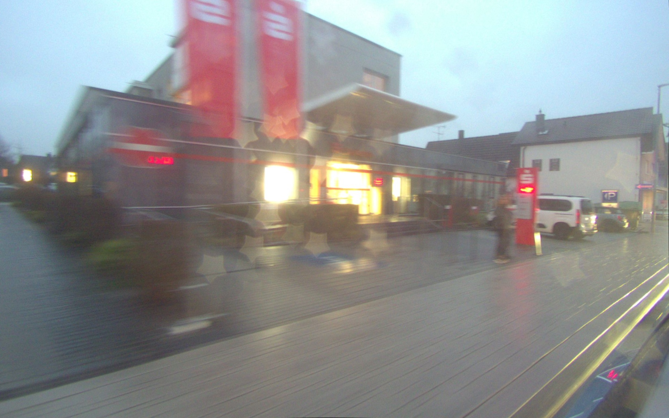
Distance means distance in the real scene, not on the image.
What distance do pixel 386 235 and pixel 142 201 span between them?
26.3 feet

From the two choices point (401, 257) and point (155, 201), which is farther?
point (155, 201)

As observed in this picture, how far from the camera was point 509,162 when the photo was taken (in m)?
31.1

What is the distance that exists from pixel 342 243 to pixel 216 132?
4617mm

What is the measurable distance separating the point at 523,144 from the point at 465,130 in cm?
706

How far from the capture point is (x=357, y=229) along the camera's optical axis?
38.7 ft

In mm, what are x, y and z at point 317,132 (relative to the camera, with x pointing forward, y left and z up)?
(14473, 542, 2937)

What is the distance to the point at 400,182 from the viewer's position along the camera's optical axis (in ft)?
62.5

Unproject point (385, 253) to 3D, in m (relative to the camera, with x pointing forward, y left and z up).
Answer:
(8.66, -1.40, -1.17)

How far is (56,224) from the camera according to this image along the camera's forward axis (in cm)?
980

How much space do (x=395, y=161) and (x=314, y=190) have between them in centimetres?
545

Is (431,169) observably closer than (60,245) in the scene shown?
No

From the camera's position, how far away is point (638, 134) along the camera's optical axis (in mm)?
24508

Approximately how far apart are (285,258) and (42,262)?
15.8 ft

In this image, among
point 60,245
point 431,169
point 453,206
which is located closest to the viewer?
point 60,245

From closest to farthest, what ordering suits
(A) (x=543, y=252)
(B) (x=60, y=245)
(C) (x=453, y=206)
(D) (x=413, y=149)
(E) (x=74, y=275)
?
(E) (x=74, y=275)
(B) (x=60, y=245)
(A) (x=543, y=252)
(C) (x=453, y=206)
(D) (x=413, y=149)

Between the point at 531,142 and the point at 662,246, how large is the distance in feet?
59.9

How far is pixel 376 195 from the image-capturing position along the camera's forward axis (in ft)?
58.2

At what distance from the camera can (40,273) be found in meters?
6.10

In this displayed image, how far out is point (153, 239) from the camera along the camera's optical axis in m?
4.18

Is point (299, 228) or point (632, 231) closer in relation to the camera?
point (299, 228)

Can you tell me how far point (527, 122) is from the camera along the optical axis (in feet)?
107

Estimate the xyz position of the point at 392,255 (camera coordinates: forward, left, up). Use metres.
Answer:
(8.46, -1.53, -1.19)
